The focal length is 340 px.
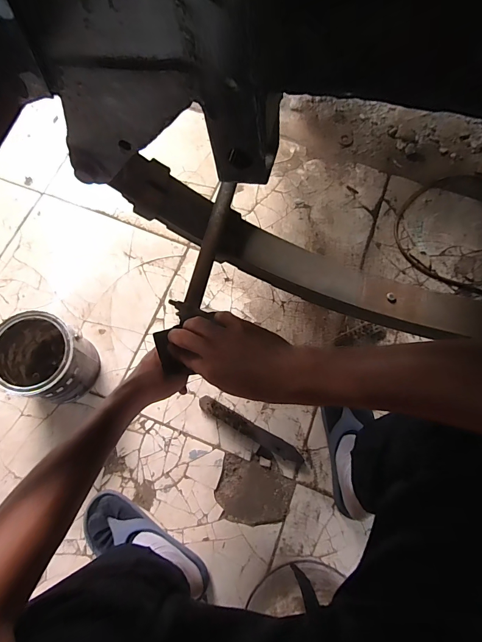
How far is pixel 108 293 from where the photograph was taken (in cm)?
77.6

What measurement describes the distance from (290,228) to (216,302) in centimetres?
26.9

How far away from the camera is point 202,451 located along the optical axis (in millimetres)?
670

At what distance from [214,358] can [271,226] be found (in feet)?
1.935

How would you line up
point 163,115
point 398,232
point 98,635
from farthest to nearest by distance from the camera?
point 398,232
point 163,115
point 98,635

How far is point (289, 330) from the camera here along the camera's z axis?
78.0 cm

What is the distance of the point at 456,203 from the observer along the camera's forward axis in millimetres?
918

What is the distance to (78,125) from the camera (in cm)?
32.4

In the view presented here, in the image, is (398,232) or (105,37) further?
(398,232)

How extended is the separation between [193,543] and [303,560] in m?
0.199

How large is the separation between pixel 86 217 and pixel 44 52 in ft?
2.047

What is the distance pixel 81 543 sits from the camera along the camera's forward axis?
58.8cm

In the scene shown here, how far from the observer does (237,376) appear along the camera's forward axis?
336 millimetres

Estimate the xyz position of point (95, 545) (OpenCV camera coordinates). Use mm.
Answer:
(-253, 391, 561)

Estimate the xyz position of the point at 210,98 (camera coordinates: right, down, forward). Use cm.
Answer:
(-2.5, -17.5, 27.8)

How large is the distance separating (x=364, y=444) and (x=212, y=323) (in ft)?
1.130

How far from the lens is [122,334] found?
0.748m

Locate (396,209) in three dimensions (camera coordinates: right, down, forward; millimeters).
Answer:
(391, -279, 906)

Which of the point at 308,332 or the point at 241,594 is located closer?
the point at 241,594

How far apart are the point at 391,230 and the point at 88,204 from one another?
0.761 m

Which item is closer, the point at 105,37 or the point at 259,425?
the point at 105,37

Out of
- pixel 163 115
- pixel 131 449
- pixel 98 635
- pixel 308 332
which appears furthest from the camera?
pixel 308 332

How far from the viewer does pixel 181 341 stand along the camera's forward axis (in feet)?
1.182
